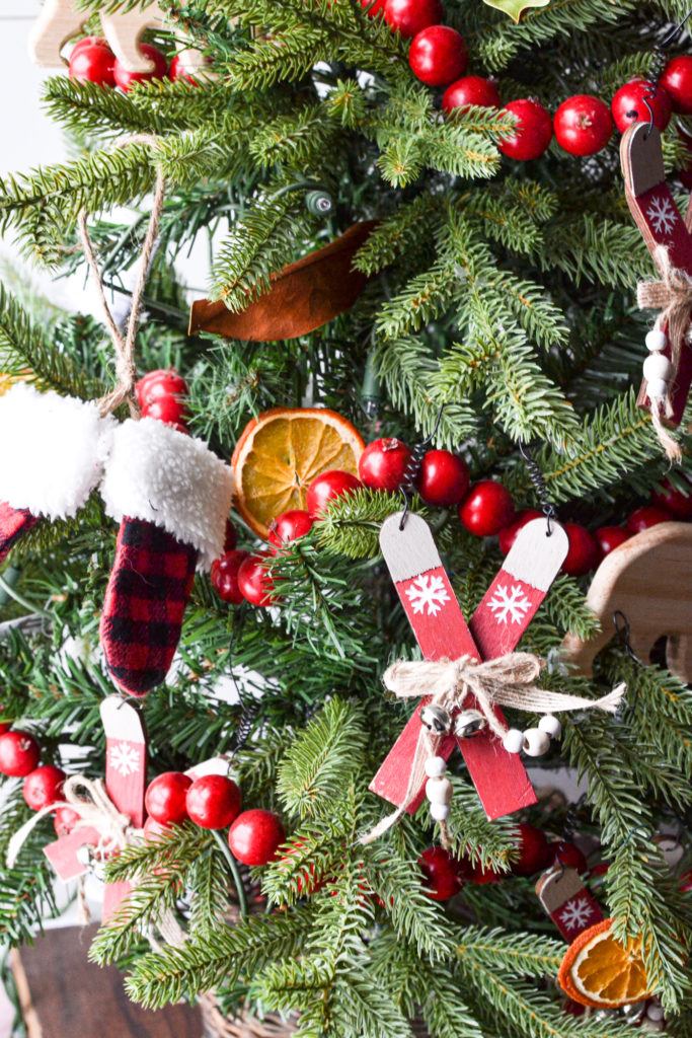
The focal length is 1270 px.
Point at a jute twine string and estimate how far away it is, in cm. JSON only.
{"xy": [138, 292], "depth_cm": 56.6}
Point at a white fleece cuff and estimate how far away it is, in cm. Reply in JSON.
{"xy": [169, 485], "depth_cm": 54.6}
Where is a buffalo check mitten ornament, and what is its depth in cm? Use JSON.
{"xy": [157, 543], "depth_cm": 55.1}
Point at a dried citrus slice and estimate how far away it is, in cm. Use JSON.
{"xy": [289, 460], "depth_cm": 59.5}
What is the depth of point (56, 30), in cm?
61.5
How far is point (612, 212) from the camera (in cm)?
58.7
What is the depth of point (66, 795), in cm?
63.9
